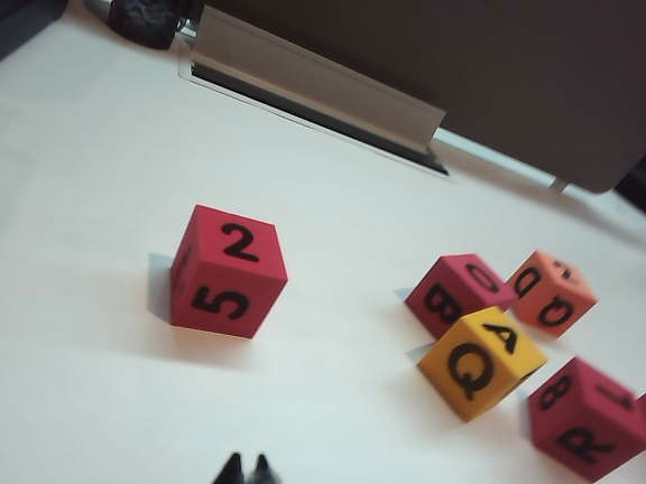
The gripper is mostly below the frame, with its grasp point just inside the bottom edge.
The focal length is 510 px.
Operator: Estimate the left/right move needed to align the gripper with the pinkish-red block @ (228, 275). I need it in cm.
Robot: Left: 2.8 centimetres
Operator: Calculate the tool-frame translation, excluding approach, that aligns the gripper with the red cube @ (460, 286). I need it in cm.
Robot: Right: 12.8 centimetres; down: 11.5 centimetres
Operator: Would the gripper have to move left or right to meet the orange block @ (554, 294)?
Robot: Right
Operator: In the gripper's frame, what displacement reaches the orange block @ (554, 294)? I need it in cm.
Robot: Right: 24.0 centimetres; down: 16.4 centimetres; forward: 33.3 centimetres
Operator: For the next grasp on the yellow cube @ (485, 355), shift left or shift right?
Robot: Right
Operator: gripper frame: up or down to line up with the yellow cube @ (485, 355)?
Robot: Down
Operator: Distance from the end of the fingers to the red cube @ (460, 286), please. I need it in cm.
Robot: 31.3 centimetres
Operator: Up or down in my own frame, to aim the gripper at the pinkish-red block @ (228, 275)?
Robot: Down
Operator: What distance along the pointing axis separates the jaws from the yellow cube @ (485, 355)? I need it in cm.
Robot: 19.3 centimetres
